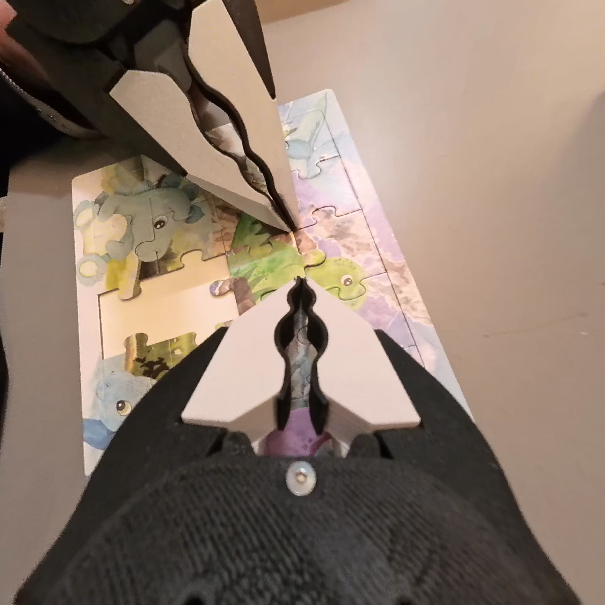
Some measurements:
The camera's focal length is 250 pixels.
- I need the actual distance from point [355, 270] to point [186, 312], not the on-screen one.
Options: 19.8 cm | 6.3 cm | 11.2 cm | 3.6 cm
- 11.2 cm
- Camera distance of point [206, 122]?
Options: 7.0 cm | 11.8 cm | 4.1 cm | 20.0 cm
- 20.0 cm
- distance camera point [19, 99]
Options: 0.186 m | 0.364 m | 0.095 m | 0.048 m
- 0.186 m
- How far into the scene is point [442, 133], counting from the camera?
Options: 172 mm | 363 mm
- 172 mm
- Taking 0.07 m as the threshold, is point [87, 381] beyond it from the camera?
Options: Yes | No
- Yes
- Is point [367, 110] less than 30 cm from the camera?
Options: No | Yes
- Yes
